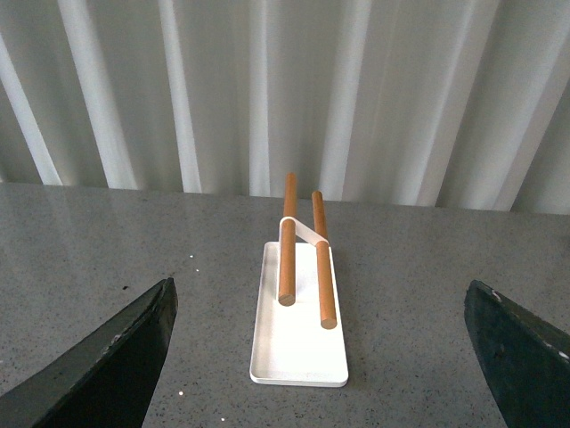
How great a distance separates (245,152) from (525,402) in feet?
2.205

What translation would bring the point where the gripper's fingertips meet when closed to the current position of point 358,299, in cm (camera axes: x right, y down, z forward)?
(9.4, 9.0, 39.3)

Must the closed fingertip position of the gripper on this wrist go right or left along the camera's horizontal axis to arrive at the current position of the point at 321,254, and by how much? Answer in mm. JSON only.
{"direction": "right", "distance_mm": 31}

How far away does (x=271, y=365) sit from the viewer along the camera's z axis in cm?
39.4

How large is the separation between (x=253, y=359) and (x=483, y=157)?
57.7 cm

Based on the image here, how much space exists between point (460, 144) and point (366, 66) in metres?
0.251

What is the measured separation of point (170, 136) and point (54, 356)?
44.7 cm

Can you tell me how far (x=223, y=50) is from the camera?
605 millimetres

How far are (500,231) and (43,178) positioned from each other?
3.053 ft

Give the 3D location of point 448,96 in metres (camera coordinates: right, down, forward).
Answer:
(0.277, -0.207, 0.597)

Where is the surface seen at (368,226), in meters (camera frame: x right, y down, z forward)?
(0.156, 0.012, 0.662)

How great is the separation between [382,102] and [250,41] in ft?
0.823

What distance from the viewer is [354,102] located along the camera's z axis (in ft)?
2.018

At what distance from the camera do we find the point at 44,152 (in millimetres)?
695

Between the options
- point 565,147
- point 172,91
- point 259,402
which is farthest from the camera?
point 565,147

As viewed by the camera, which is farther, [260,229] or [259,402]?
[260,229]

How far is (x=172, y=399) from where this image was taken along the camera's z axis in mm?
358

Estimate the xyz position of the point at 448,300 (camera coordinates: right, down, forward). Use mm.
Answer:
(231, 115, 499)

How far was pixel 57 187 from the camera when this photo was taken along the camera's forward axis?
74.6cm

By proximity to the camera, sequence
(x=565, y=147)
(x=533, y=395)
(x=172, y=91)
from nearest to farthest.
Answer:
(x=533, y=395), (x=172, y=91), (x=565, y=147)

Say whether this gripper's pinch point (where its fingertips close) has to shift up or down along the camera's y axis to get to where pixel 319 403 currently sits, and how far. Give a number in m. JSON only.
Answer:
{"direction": "down", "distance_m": 0.166}

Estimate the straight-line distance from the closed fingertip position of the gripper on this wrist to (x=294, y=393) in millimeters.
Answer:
311

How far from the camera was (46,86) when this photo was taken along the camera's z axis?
64.6 cm

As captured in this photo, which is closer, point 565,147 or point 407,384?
point 407,384

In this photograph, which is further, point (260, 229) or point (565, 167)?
point (565, 167)

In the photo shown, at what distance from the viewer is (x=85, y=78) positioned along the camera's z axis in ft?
1.990

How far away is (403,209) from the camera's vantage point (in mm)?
722
